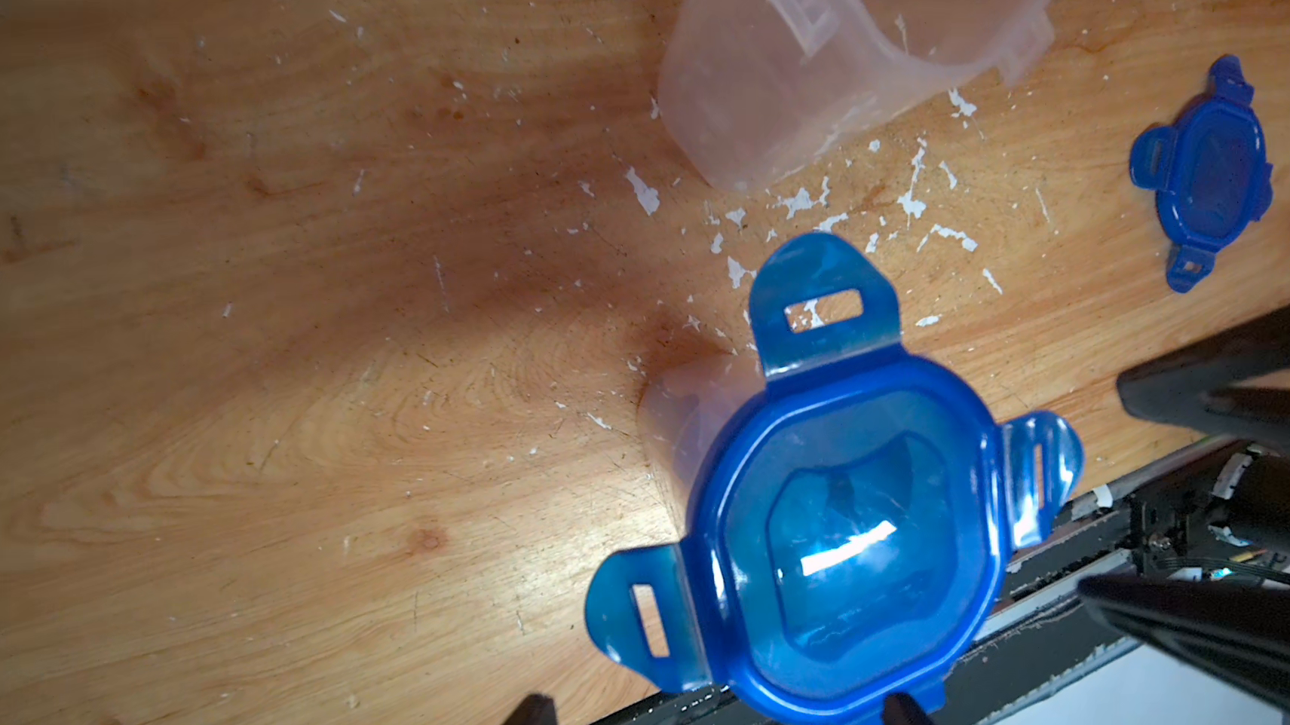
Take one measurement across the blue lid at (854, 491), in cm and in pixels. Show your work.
Physical size ~ 8.1 cm
Edge pixels: (741, 697), (926, 361)
Apparent size = sqrt((926 - 741)**2 + (697 - 361)**2) = 384 px
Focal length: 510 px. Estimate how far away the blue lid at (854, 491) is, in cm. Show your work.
Distance from the camera = focal length * physical size / apparent size = 510 * 8.1 / 384 = 10.8 cm
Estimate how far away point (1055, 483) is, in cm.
13.0
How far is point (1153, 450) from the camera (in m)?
0.356
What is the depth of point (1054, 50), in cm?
27.8
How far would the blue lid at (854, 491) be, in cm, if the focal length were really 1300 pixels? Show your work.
Distance from the camera = focal length * physical size / apparent size = 1300 * 8.1 / 384 = 27.4 cm
